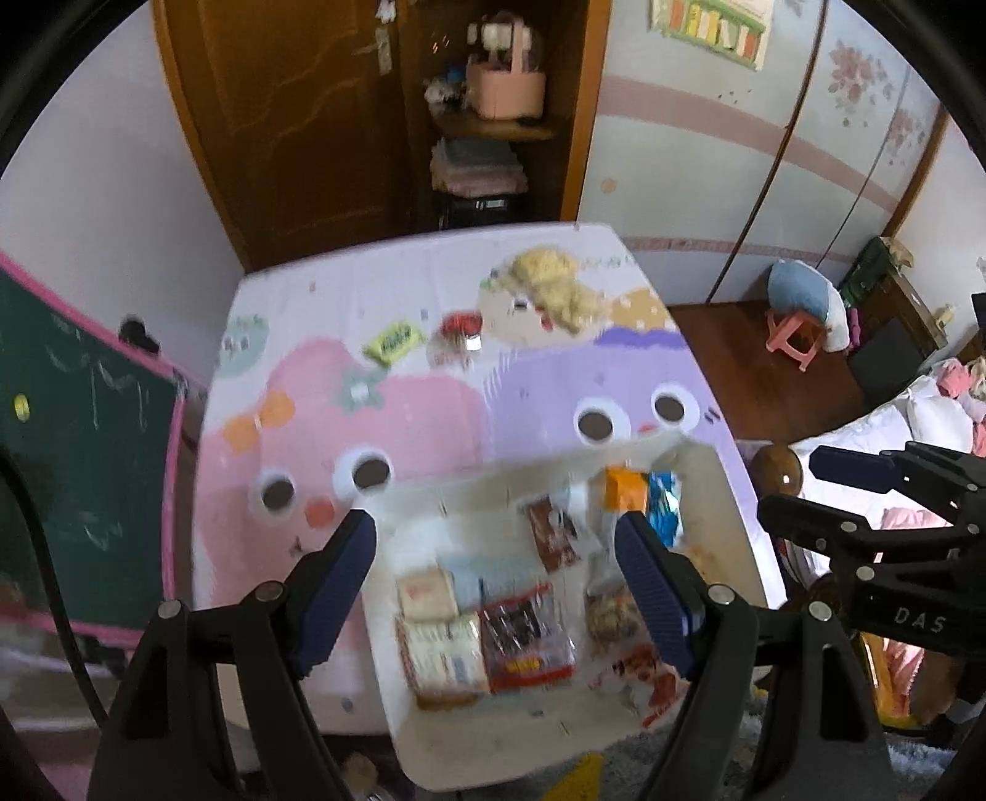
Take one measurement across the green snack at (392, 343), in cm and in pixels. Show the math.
Actual size ≈ 6.5 cm
Opposite edges: (373, 358), (416, 327)
Size in pixels = √((416 - 373)² + (358 - 327)²) = 53 px
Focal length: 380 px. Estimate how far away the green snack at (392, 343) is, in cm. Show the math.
Distance = focal length × actual size / size in pixels = 380 × 6.5 / 53 = 46.6 cm
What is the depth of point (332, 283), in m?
0.512
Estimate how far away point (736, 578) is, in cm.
26.8
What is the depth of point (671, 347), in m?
0.460
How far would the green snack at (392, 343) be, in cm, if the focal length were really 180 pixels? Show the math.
Distance = focal length × actual size / size in pixels = 180 × 6.5 / 53 = 22.1 cm
